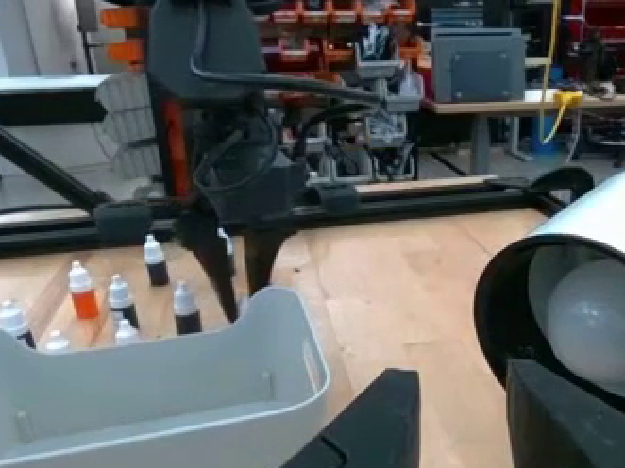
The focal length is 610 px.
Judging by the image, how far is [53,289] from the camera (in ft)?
1.975

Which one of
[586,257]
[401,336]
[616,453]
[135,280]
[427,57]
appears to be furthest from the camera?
[427,57]

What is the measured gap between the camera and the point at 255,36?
0.360 meters

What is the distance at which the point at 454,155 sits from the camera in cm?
237.7

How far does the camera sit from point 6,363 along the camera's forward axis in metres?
0.372

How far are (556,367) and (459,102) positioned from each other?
169.3 cm

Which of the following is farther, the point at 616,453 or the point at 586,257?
the point at 586,257

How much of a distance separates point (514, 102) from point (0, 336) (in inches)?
70.30

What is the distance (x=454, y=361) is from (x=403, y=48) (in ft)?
5.240

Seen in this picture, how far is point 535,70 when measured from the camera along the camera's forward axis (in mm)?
2363

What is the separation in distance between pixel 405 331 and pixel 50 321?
0.974 feet

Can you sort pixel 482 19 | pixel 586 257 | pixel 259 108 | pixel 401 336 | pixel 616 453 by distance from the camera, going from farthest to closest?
pixel 482 19 > pixel 401 336 > pixel 259 108 > pixel 586 257 > pixel 616 453

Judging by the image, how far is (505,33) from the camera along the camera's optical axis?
6.077ft

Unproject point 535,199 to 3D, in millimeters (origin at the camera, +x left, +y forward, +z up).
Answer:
(-275, 726, 44)

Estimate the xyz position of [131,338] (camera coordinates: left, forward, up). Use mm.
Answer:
(137, 491, -82)

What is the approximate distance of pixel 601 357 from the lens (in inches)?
9.89

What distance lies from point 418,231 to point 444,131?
4.877ft

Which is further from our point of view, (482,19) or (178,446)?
(482,19)

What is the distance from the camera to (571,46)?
2.425 meters

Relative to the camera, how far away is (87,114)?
3.084 m

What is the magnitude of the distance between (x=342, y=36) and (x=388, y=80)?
18.1 centimetres

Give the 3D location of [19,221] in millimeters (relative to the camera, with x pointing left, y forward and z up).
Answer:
(319, 729, 12)

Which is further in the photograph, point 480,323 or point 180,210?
point 180,210
